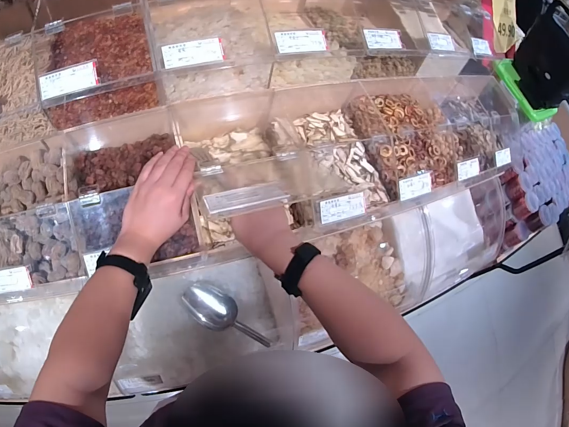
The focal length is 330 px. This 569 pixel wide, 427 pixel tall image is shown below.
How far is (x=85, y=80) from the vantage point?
1.276ft

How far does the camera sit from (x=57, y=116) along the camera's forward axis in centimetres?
41.9

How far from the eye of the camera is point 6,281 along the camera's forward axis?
1.221 ft

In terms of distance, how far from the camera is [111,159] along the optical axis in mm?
521

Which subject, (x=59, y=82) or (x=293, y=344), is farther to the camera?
(x=293, y=344)

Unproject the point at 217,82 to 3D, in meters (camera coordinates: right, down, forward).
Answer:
(-0.107, -0.225, 0.520)

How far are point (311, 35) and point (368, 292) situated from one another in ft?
1.37

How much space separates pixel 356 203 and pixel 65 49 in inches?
24.59

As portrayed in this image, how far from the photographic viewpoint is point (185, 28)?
0.54 metres

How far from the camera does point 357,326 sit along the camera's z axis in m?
0.35

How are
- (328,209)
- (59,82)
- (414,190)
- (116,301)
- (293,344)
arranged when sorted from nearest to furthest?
(116,301) → (59,82) → (328,209) → (414,190) → (293,344)

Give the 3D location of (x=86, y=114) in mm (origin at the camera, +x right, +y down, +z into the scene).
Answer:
(-318, -164, 445)

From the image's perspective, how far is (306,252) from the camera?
40.8 centimetres

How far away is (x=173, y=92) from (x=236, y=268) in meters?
0.49

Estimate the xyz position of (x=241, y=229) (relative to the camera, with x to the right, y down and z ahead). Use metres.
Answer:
(-0.060, 0.022, 0.452)

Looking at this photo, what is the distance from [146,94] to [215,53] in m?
0.13

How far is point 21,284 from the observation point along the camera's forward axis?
382 millimetres

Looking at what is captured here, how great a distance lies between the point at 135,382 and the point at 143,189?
44.7 cm

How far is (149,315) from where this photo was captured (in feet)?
2.38

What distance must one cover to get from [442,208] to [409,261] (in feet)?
0.74

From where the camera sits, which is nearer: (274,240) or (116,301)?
(116,301)

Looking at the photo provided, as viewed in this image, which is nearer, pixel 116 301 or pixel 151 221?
pixel 116 301

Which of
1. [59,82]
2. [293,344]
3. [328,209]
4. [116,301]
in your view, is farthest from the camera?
[293,344]
